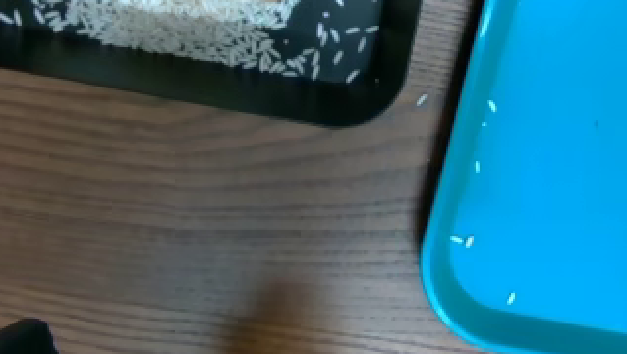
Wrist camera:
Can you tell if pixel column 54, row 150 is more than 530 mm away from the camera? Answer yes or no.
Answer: No
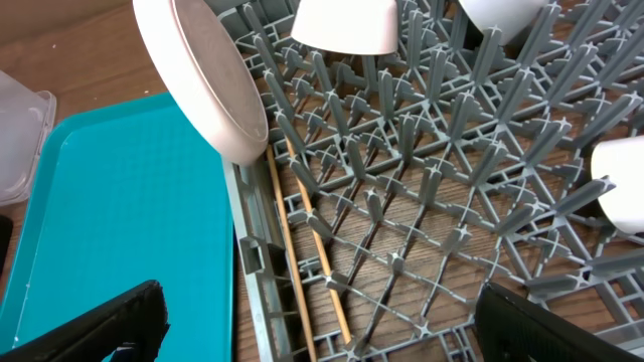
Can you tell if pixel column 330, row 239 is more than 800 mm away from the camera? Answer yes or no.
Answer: No
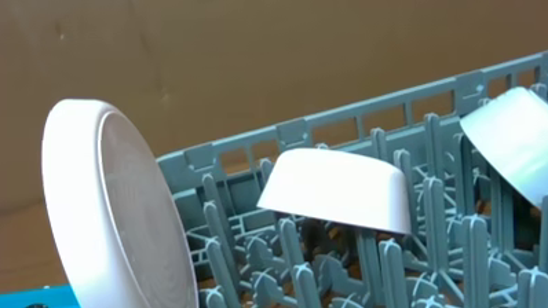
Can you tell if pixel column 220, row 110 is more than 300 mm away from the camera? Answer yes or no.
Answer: Yes
